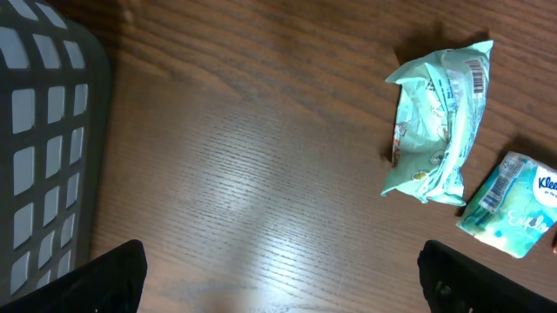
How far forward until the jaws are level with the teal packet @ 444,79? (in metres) 0.12 m
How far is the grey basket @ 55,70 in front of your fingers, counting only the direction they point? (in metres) 0.09 m
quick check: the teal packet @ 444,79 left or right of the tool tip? Right
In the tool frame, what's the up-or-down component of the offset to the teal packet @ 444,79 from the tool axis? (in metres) 0.04 m up
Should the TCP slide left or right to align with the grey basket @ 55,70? Left
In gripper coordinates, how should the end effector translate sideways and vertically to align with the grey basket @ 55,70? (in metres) 0.13 m left; 0.05 m up
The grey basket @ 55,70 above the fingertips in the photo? Yes
